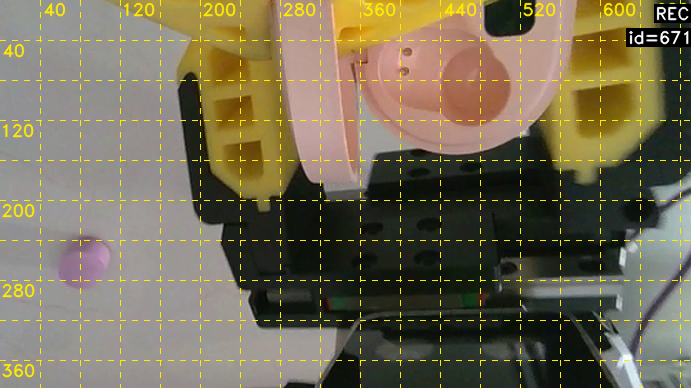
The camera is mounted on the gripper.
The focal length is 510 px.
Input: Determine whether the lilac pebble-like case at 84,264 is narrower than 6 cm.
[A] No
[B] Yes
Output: [B] Yes
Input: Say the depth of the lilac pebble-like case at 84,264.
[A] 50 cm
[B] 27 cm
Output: [A] 50 cm
